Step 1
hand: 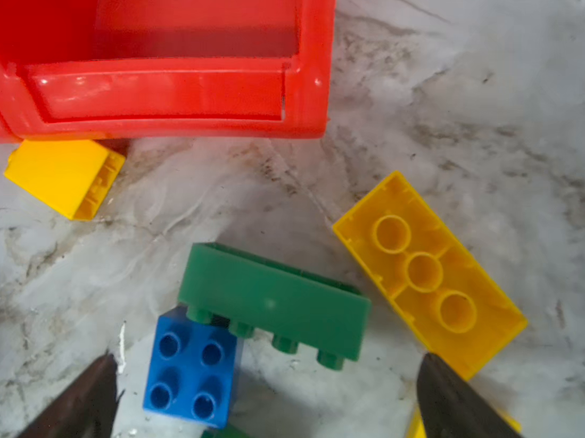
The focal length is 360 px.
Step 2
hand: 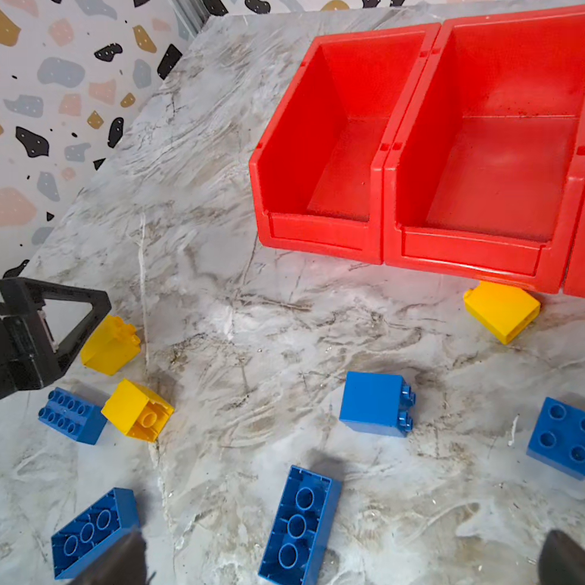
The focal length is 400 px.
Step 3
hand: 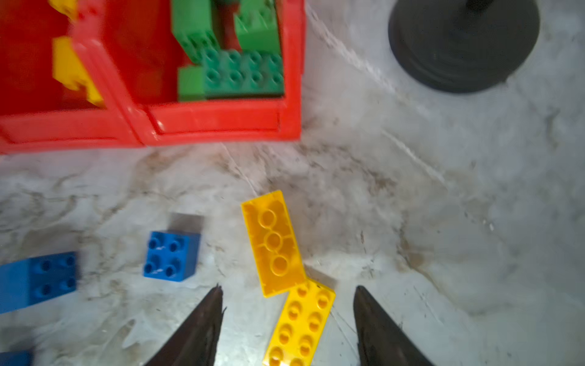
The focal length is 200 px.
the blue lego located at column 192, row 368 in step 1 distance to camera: 131mm
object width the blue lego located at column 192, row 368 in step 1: 31mm
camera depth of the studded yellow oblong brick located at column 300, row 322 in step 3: 148mm
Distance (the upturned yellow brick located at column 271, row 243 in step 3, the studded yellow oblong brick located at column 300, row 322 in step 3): 58mm
